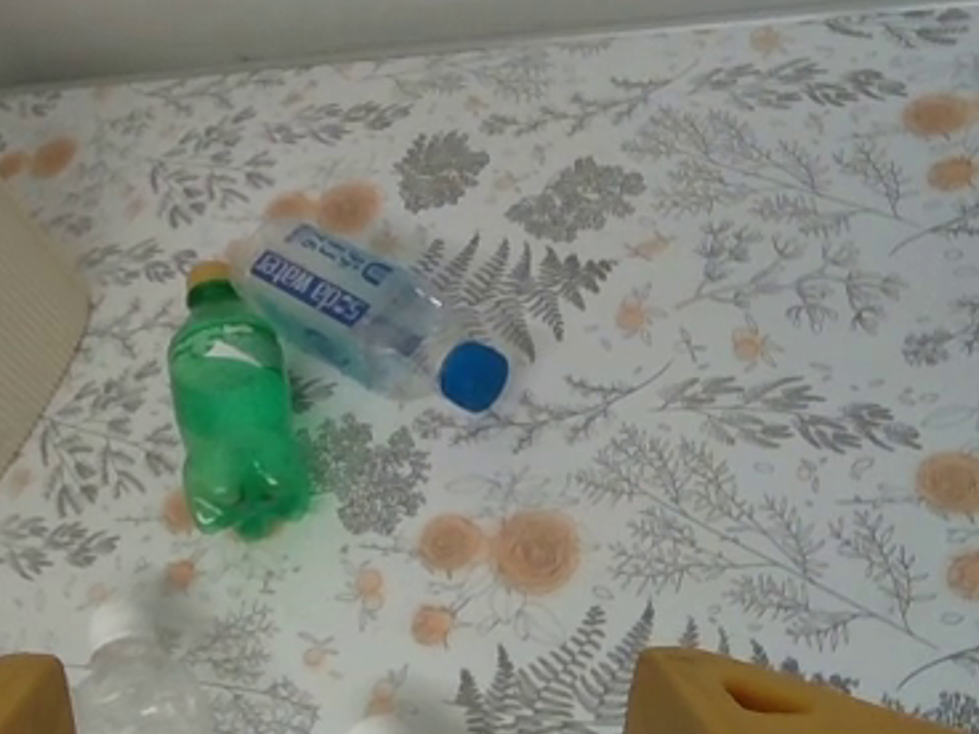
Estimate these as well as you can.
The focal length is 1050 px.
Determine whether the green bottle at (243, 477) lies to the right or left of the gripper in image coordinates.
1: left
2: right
1
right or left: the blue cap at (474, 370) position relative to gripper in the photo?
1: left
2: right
2
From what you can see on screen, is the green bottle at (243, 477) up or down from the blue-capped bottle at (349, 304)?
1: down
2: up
1
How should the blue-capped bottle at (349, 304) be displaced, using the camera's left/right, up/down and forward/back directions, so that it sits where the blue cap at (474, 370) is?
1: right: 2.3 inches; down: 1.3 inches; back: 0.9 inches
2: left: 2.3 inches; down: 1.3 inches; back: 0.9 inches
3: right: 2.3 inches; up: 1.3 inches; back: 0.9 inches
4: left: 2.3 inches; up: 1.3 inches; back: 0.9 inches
1
